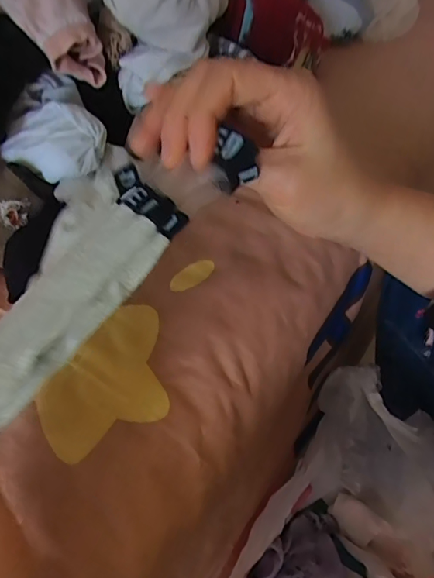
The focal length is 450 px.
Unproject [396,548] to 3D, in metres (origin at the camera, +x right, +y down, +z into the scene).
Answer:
(0.245, 0.355, 0.566)

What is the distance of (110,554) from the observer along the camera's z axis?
0.233 metres

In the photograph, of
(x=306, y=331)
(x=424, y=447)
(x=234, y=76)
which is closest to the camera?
(x=234, y=76)

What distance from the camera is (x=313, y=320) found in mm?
341

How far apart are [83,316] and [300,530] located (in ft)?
1.737

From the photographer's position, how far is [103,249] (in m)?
0.213

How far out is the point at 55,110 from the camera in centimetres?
33.8

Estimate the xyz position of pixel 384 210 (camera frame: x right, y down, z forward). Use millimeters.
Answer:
(99, -45, 264)

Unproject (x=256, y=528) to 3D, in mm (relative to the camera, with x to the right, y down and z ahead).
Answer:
(40, 240, 423)

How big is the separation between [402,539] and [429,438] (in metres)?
0.249

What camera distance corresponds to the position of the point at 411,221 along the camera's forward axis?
27.0 cm

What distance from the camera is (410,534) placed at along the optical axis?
1.826 feet

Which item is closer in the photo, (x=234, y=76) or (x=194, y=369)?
(x=234, y=76)

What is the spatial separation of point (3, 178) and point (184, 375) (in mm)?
185

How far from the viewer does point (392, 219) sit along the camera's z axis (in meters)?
0.267

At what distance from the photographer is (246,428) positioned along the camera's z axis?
0.300 meters

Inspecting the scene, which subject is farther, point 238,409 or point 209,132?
point 238,409

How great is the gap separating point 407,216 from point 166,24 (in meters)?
0.215

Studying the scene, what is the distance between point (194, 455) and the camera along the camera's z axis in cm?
26.8

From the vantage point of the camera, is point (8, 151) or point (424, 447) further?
point (424, 447)

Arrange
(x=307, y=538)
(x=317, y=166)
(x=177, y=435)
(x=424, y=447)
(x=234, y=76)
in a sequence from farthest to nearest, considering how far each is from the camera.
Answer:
(x=307, y=538) > (x=424, y=447) > (x=177, y=435) > (x=317, y=166) > (x=234, y=76)

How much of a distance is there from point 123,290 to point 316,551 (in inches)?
20.67

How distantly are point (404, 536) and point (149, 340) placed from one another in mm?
500
